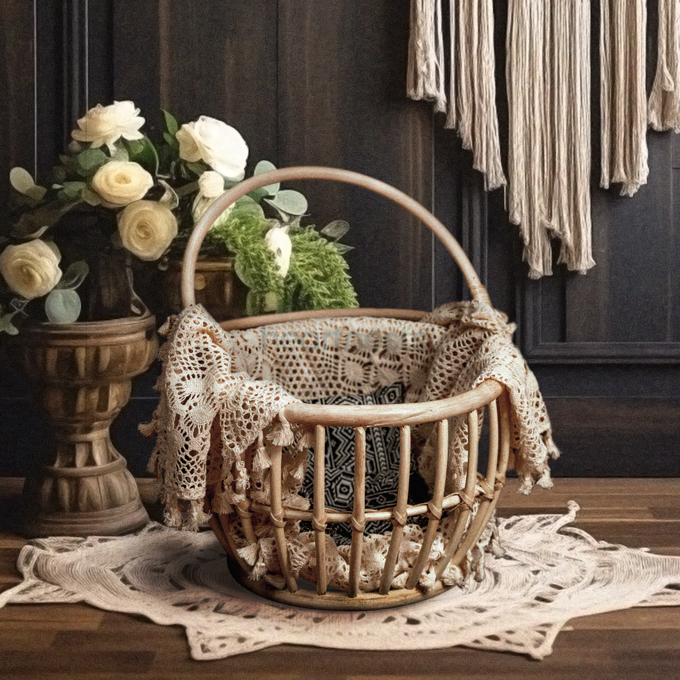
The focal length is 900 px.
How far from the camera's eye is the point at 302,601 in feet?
4.58

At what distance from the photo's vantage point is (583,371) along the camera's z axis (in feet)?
7.28

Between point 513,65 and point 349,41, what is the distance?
1.29 feet

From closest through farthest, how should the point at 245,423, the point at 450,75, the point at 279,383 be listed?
the point at 245,423 → the point at 279,383 → the point at 450,75

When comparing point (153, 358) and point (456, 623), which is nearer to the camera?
point (456, 623)

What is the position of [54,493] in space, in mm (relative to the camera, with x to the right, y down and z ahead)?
(-566, 303, 1778)

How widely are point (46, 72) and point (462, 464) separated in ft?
4.62

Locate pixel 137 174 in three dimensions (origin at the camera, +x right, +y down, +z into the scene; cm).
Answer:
(-39, -32, 173)

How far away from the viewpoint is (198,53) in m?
2.14

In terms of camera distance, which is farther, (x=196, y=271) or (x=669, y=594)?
(x=196, y=271)

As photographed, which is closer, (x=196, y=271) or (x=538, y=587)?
(x=538, y=587)

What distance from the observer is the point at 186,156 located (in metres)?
1.83

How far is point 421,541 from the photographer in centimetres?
145

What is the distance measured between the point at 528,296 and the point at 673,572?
0.82m

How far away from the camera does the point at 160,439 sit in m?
1.43

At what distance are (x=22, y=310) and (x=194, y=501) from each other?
0.67 metres

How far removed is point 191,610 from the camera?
1416mm

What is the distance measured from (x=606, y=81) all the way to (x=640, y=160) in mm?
201

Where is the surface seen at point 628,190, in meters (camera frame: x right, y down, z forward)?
(0.68, -0.35, 2.12)

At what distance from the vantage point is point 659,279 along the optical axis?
218cm

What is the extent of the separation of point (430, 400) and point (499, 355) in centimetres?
28

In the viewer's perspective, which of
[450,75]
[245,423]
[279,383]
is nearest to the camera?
[245,423]

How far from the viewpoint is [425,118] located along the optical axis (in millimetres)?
2158
